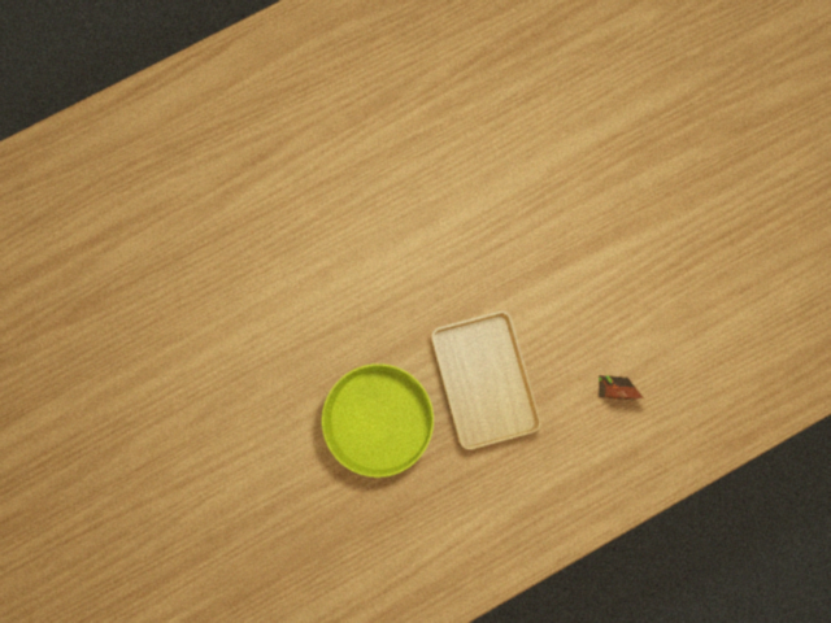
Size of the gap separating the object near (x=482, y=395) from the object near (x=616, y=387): 9.3cm
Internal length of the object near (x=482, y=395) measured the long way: 16.2cm
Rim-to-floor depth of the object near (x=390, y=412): 6.0cm
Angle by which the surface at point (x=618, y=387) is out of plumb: 22°
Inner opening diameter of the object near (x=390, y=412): 14.2cm
